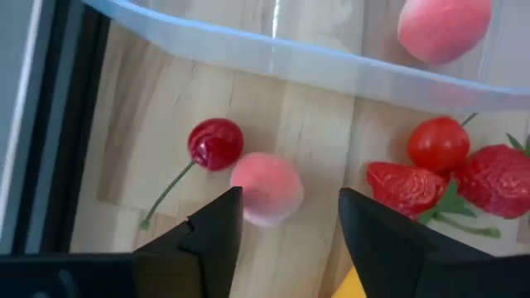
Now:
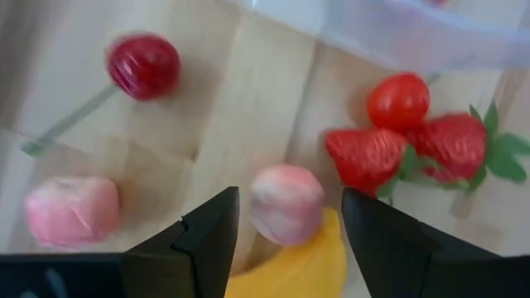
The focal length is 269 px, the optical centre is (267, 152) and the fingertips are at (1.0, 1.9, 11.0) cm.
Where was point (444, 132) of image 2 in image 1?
[486, 169]
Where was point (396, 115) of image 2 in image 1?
[436, 156]
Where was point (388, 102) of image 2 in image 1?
[427, 144]
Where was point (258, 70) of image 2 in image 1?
[307, 128]
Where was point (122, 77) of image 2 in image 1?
[198, 153]
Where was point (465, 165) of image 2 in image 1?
[517, 201]
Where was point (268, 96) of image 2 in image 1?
[318, 148]
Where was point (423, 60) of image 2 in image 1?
[458, 104]
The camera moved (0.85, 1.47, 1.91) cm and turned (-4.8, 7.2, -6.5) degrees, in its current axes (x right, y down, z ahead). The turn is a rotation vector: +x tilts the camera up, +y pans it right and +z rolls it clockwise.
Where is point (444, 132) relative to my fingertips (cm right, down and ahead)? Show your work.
Match in image 1: (486, 169)
Lens distortion: small
With the camera's turn undone = (486, 169) rotated by (4.8, -7.2, 6.5) degrees = (432, 167)
Parallax in y = 167 − 132 = 35 px
Pixels from centre = 167 − 152 = 15 px
Depth = (focal length × move down − pixels from centre × move ahead) / parallax = (269 × 1.47 − 15 × 1.91) / 35 = (395.43 − 28.65) / 35 = 366.78 / 35 = 10.5 cm
Right of the camera = (x − centre x) × depth / focal length = (444 − 267) × 10.5 / 269 = 6.9 cm
Down from the camera = (y − centre y) × depth / focal length = (132 − 152) × 10.5 / 269 = -0.8 cm
From the fingertips = (right, down, depth) − fingertips = (6.9, -0.8, 10.5) − (1.0, 1.9, 11.0) = (5.9, -2.7, -0.5) cm
Between the fingers? no
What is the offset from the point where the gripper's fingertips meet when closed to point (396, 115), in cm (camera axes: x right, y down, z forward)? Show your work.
Match in image 1: (436, 156)
Lens distortion: small
With the camera's turn undone = (436, 156) rotated by (4.8, -7.2, 6.5) degrees = (392, 150)
Parallax in y = 150 − 115 = 35 px
Pixels from centre = 150 − 152 = -2 px
Depth = (focal length × move down − pixels from centre × move ahead) / parallax = (269 × 1.47 − (-2) × 1.91) / 35 = (395.43 − (-3.82)) / 35 = 399.25 / 35 = 11.4 cm
Right of the camera = (x − centre x) × depth / focal length = (396 − 267) × 11.4 / 269 = 5.5 cm
Down from the camera = (y − centre y) × depth / focal length = (115 − 152) × 11.4 / 269 = -1.6 cm
From the fingertips = (right, down, depth) − fingertips = (5.5, -1.6, 11.4) − (1.0, 1.9, 11.0) = (4.5, -3.5, 0.4) cm
Between the fingers? no
